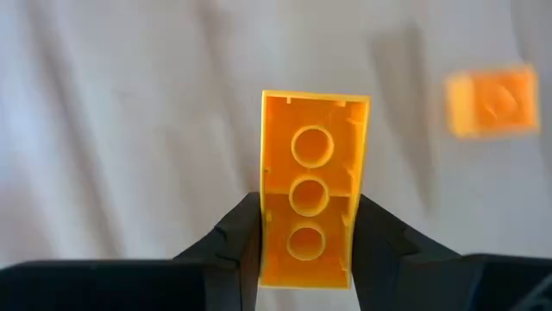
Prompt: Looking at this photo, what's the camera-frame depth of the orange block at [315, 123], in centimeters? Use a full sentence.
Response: The distance between the lens and the orange block at [315, 123] is 8.7 centimeters.

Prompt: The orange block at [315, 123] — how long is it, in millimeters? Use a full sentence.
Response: The maximum extent of the orange block at [315, 123] is roughly 63 millimeters.

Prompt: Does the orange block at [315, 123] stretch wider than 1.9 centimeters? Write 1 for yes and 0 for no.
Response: 1

